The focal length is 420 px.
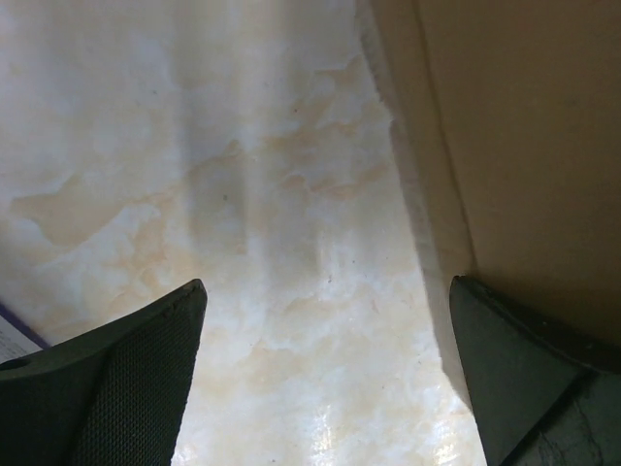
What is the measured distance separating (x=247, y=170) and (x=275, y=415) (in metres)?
0.146

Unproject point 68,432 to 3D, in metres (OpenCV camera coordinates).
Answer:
(-0.040, 0.033, 0.071)

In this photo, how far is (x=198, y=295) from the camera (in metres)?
0.138

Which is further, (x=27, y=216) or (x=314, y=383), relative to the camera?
(x=314, y=383)

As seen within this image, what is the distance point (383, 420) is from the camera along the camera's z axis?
28.5 cm

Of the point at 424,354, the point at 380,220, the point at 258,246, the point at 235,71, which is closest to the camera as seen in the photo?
the point at 235,71

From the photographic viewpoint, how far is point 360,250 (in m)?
0.248

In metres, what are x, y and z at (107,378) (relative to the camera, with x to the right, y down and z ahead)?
(-0.039, 0.028, 0.083)

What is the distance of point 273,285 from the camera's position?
0.762ft

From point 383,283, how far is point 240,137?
12.3 cm

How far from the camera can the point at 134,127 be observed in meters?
0.191

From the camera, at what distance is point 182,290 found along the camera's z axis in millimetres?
132

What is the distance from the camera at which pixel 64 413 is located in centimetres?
7.0

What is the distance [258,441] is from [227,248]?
0.122 m

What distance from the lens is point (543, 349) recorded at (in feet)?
0.275

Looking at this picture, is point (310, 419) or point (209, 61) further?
point (310, 419)

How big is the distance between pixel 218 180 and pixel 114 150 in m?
0.048

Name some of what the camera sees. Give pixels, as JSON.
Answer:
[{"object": "box wall", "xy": [592, 146]}]
